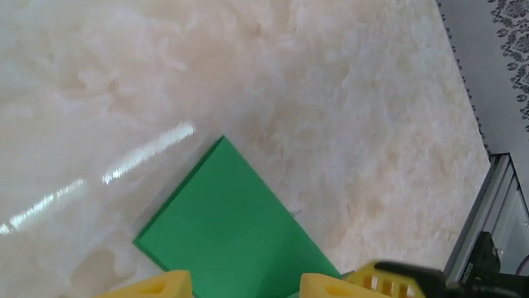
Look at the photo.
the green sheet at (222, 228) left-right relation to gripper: left
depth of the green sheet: 24 centimetres
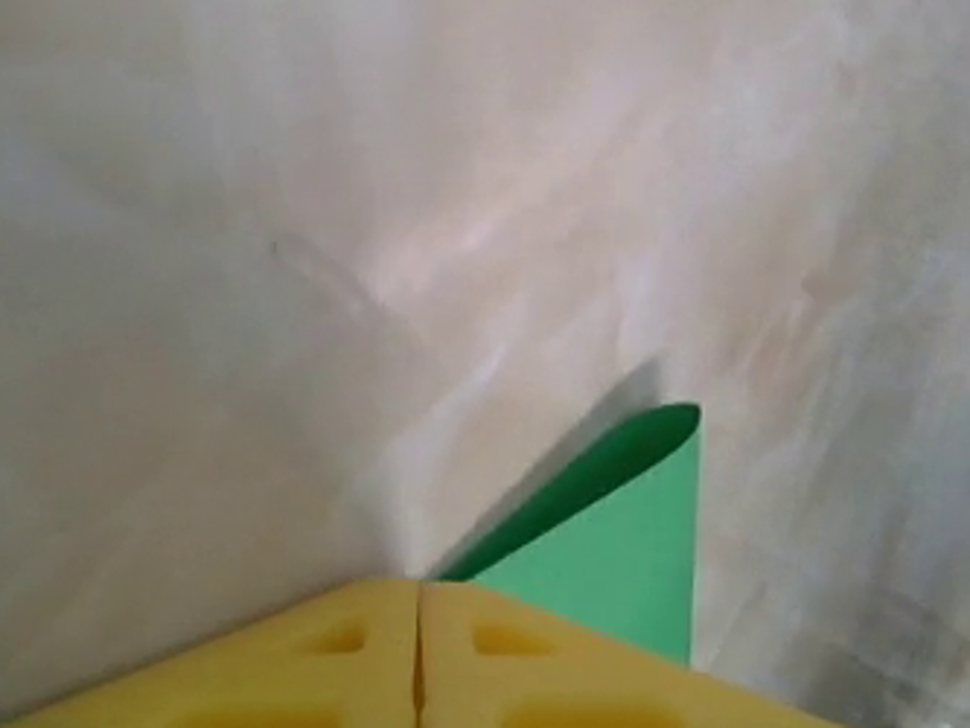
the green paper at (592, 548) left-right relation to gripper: right
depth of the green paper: 11 centimetres
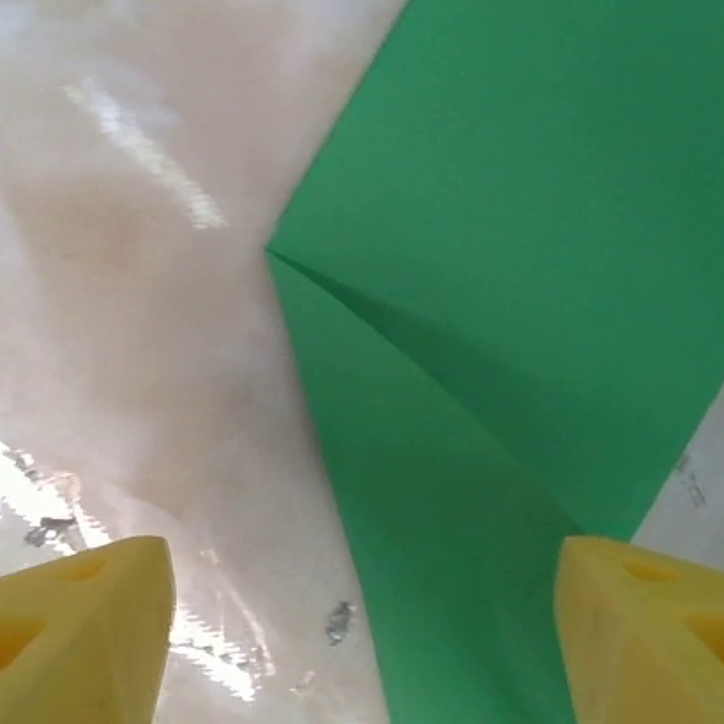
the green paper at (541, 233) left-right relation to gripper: right
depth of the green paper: 14 centimetres
